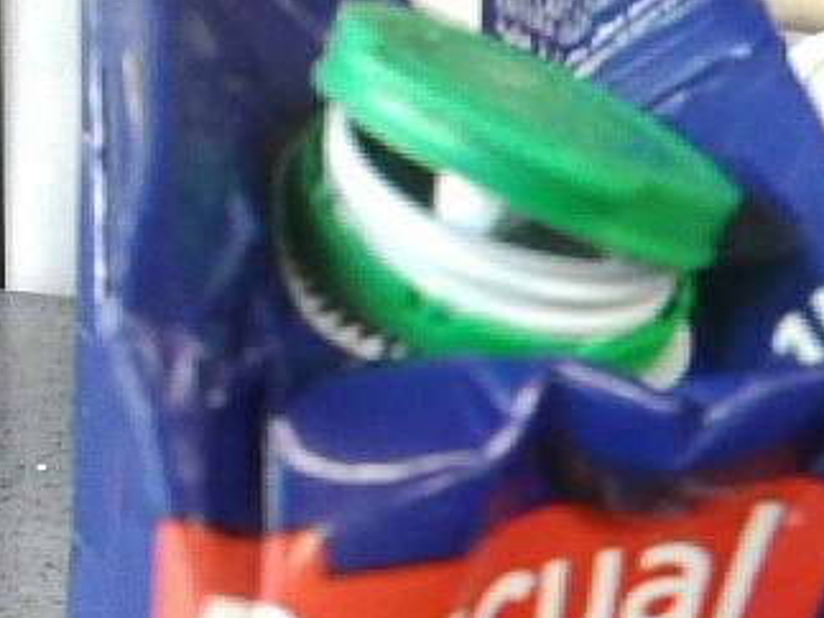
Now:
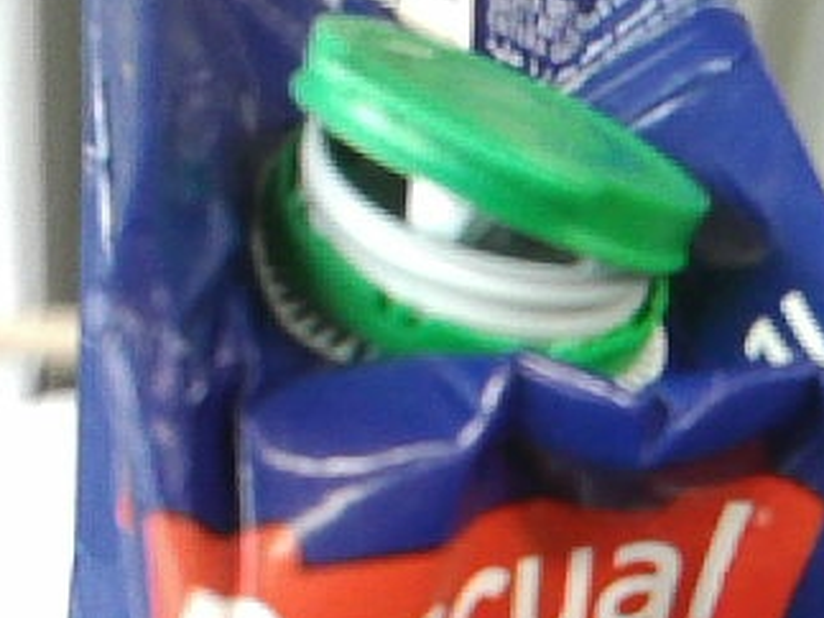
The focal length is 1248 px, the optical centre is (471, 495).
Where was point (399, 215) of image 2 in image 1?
moved
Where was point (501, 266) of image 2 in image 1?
moved
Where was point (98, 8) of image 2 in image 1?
moved
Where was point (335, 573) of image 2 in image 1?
moved
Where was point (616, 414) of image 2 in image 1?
moved
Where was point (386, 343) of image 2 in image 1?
moved
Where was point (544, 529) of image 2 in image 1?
moved
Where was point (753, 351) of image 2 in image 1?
moved
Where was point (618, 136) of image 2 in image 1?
moved
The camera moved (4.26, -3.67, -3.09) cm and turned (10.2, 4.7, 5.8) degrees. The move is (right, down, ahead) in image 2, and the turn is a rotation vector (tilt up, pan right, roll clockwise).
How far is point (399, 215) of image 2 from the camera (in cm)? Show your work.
Match in image 1: it moved, so can't triangulate
Depth ≈ 8.2 cm
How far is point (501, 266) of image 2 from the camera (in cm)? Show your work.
Match in image 1: it moved, so can't triangulate
Depth ≈ 8.2 cm
